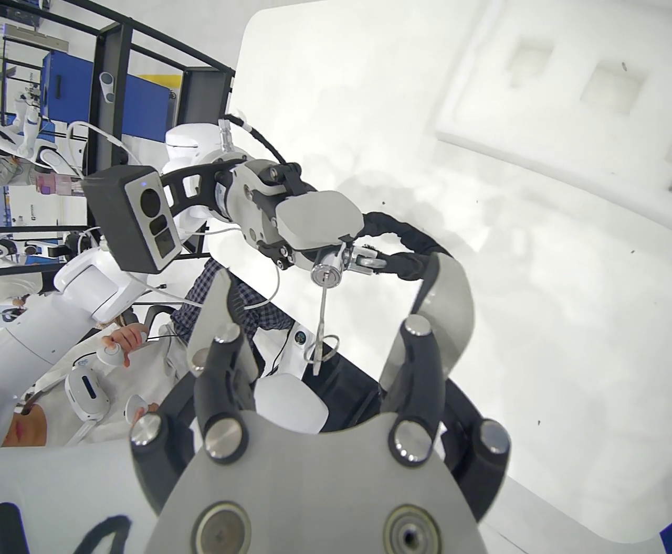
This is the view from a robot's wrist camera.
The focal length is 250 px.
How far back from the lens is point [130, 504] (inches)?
The camera sees point [130, 504] at a depth of 9.4 in.

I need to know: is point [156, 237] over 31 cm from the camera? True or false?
false

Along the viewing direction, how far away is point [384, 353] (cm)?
Looking through the camera, point [384, 353] is about 43.7 cm away.

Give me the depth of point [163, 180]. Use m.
Point [163, 180] lies at roughly 0.202 m from the camera.

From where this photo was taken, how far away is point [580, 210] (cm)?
From the viewpoint of this photo, point [580, 210] is 27.3 cm away.

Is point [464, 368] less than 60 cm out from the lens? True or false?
true

